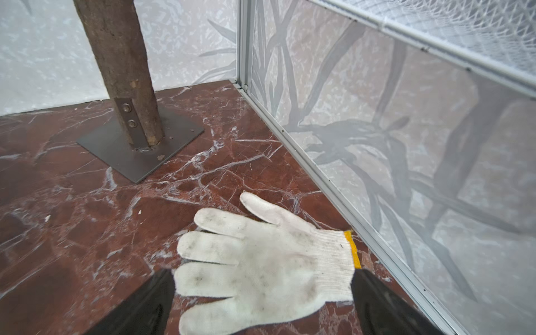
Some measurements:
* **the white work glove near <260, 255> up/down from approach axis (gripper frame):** down 96 millimetres
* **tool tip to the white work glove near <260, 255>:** 134 millimetres
